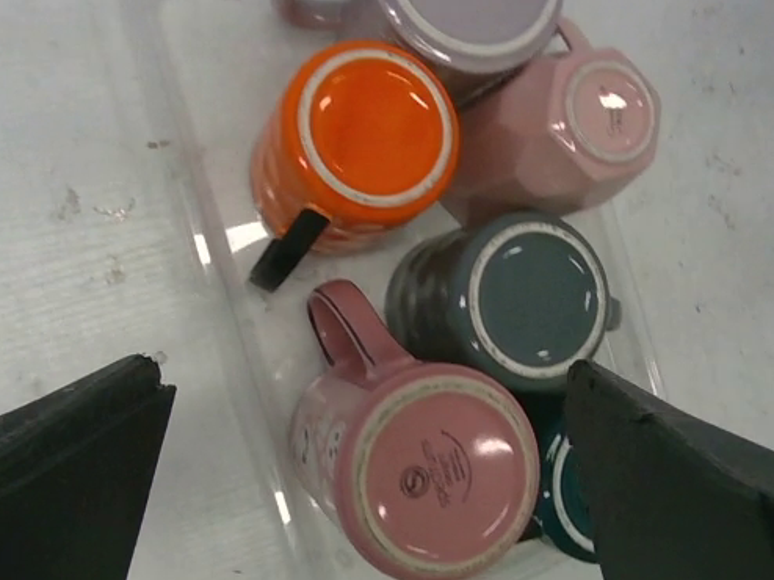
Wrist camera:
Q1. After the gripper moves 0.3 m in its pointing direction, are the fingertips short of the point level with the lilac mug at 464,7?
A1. nope

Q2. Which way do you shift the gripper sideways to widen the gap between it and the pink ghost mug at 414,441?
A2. left

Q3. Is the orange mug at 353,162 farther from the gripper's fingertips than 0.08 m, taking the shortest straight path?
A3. yep

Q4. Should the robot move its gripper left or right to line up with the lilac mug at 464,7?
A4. right

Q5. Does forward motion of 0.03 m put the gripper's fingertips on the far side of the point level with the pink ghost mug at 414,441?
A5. nope

